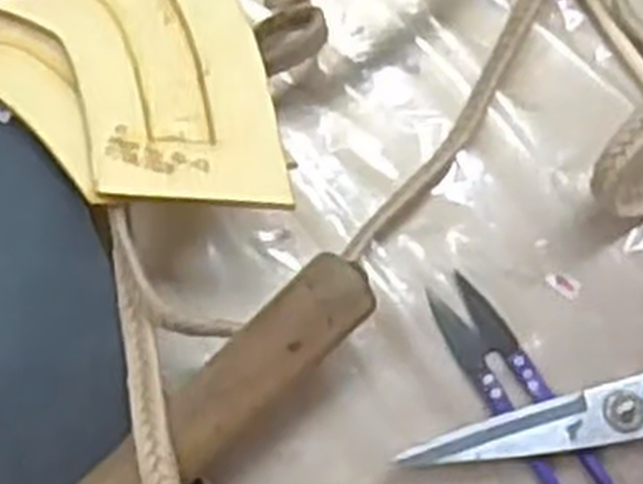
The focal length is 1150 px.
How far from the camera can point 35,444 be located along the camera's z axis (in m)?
0.36

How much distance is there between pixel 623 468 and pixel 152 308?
0.17m

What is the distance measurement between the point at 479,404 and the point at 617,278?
0.07 meters

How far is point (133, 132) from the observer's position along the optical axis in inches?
14.24

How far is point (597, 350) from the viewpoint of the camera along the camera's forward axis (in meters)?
0.41

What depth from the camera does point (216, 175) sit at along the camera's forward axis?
35.7 centimetres

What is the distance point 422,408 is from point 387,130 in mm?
98

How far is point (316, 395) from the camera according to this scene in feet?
1.30

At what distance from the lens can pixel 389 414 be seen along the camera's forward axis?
0.40 meters

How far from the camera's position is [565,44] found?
1.389 feet

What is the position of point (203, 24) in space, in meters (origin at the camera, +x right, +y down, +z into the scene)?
(-0.039, -0.072, 0.377)

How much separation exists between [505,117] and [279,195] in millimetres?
105

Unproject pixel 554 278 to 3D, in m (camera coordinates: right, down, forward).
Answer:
(0.080, 0.012, 0.411)

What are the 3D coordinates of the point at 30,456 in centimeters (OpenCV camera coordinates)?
(-9.2, 6.8, 36.4)

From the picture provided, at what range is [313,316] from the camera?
0.36 m

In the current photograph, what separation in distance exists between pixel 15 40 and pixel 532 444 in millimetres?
217

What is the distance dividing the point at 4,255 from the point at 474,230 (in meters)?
0.16

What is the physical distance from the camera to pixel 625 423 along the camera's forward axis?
0.39 m
